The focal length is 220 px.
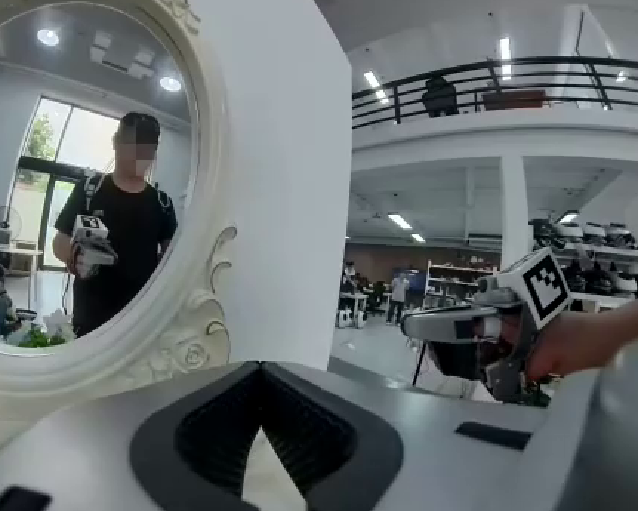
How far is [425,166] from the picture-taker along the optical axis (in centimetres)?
269.9

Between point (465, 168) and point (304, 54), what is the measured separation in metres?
2.806

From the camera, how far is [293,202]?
558mm

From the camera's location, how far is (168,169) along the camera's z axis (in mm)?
286

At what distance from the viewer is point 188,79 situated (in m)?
0.274

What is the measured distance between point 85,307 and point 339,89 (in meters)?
1.002

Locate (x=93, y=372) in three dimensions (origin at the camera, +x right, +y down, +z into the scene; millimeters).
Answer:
(-285, 163, 180)

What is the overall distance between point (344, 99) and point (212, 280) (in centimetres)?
85.3

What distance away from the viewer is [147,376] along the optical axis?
0.836 feet

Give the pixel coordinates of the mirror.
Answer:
(48, 185)

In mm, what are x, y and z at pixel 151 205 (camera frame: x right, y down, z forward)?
(-248, -78, 270)

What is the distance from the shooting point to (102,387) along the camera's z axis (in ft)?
0.646

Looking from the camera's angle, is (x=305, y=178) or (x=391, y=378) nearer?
(x=305, y=178)

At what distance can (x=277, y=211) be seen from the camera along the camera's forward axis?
0.507 m

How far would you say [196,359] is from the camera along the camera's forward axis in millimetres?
306

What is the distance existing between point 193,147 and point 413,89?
4035 mm

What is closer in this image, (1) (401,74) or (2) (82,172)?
(2) (82,172)

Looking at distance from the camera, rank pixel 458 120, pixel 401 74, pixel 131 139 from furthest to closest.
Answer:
1. pixel 401 74
2. pixel 458 120
3. pixel 131 139
